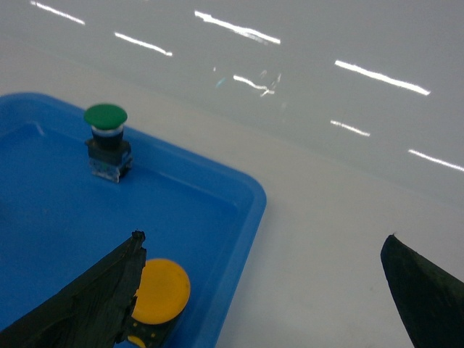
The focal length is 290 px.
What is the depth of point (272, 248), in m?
0.298
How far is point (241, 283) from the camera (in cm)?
26.3
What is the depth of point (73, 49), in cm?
49.2
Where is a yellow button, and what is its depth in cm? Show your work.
Position in the image: (163, 293)
Edge pixels: (154, 324), (172, 261)
Span in the image = √((172 - 154)² + (324 - 261)²) = 66 px
Real span ≈ 3.6 cm
Distance from the camera = focal length × real span / span in the image = 290 × 3.6 / 66 = 15.8 cm
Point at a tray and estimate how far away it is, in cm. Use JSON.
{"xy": [197, 208], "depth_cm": 31.2}
